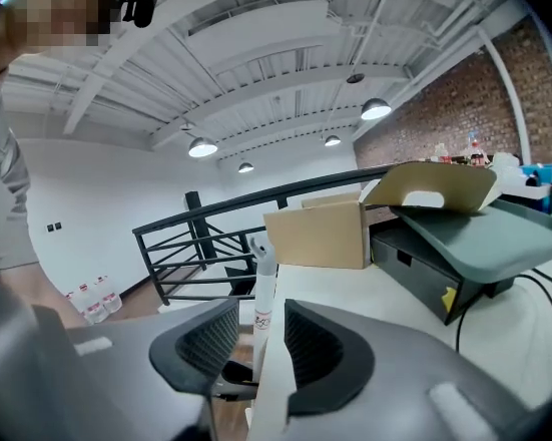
Does the spot at (265, 87) lie beyond 100 cm of the camera? Write 1 for yes and 0 for no.
Answer: 1
What's the camera's distance to the spot at (231, 132)?
Answer: About 389 cm
Tell me the distance from the camera to the spot at (277, 215).
Answer: About 36 cm
Say which is nearer to the lens: the spot at (329, 216) or the spot at (290, 90).
Answer: The spot at (329, 216)
What's the spatial distance between the spot at (290, 90) and the spot at (329, 216)?
Answer: About 301 cm
Checking: how far is the spot at (379, 139) from my camera right now?
Answer: About 384 cm
depth of the spot at (215, 179)
Answer: About 537 cm
